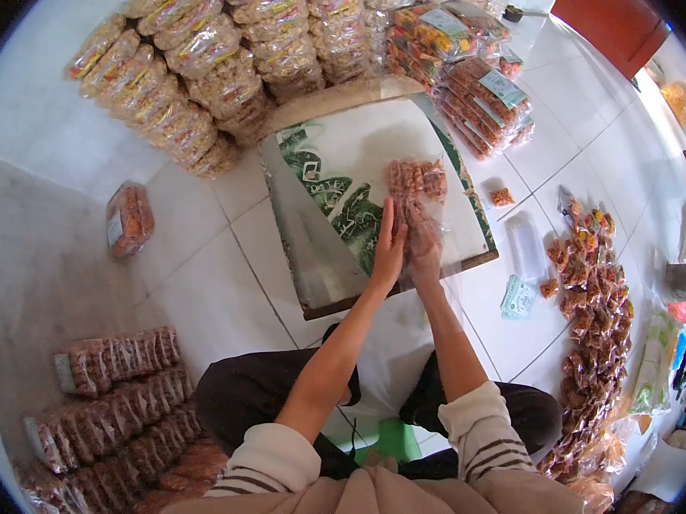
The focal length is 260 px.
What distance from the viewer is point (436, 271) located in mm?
408

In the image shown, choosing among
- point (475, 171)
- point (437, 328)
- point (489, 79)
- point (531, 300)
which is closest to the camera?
point (437, 328)

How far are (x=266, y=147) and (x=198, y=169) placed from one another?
0.275m

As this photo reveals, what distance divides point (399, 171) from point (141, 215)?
0.839 metres

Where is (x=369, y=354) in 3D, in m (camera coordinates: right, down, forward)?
(0.066, 0.236, 0.605)

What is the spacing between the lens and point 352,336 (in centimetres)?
36.5

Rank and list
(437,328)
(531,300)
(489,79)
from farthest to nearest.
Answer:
(531,300), (489,79), (437,328)

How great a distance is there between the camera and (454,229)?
1.490ft

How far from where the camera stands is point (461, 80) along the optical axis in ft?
1.530

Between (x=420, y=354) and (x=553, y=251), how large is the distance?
49.2cm

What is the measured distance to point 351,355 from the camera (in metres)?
0.355

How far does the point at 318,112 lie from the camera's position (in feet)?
1.608

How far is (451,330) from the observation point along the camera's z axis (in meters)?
0.365

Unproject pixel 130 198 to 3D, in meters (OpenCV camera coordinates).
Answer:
(-0.745, -0.216, 0.681)

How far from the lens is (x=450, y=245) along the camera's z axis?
1.482 feet

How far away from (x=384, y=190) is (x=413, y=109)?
0.663 feet

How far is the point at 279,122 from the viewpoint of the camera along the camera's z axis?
0.483 m

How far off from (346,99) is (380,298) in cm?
40.2

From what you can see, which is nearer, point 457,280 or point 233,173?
point 457,280

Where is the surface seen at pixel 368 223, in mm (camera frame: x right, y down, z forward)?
(46, -62, 483)

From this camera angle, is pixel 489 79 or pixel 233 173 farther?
pixel 233 173

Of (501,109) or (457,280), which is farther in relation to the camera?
(457,280)

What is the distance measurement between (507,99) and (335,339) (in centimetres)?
60.3
